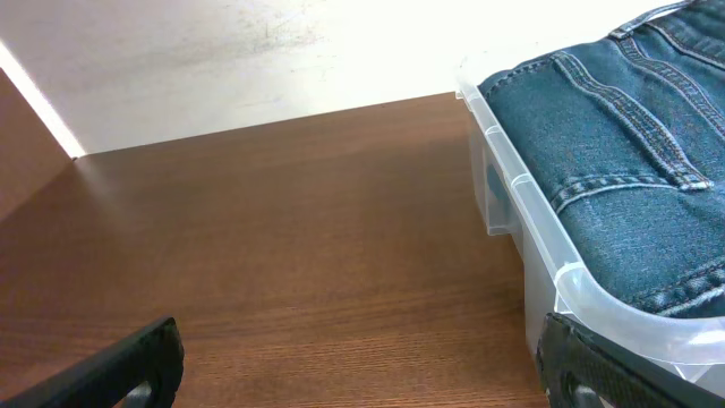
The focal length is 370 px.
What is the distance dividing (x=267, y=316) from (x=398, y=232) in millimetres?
140

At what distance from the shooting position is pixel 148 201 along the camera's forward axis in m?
0.493

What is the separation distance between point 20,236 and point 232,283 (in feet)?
1.192

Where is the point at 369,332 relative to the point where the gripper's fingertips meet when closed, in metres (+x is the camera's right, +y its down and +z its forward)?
(0.005, 0.062, 0.181)

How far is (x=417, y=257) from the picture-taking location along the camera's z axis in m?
0.327

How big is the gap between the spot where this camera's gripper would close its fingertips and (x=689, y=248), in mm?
145

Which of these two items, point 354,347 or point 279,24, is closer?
point 354,347

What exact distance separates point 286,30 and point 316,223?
0.325 metres

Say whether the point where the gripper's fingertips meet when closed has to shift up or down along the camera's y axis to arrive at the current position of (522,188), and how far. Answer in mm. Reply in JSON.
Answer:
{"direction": "up", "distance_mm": 41}

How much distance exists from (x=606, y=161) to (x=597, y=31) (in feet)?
1.566

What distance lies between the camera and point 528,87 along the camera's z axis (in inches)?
9.88

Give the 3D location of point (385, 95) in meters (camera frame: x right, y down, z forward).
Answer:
(0.036, -0.178, 0.600)

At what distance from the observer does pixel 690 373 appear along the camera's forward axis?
0.111m

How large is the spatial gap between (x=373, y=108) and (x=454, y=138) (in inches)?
6.81

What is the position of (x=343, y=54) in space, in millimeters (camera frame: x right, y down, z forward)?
(-31, -230, 563)

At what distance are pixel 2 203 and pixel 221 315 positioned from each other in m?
0.483

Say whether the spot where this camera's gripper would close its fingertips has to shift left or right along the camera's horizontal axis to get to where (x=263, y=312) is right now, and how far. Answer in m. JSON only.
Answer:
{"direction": "left", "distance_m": 0.084}

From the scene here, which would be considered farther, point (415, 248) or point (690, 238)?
point (415, 248)

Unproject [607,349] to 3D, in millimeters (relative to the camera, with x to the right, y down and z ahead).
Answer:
(48, 29, 72)

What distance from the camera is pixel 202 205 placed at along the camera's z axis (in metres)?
0.461

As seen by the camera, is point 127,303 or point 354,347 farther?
point 127,303

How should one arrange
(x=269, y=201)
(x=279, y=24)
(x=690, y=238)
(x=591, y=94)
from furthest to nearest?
(x=279, y=24), (x=269, y=201), (x=591, y=94), (x=690, y=238)

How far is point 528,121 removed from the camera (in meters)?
0.226

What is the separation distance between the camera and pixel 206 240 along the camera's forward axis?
403 mm

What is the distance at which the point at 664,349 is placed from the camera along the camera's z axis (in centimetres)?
10.8

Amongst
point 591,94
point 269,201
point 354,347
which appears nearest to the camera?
point 591,94

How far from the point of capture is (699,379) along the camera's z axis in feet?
0.371
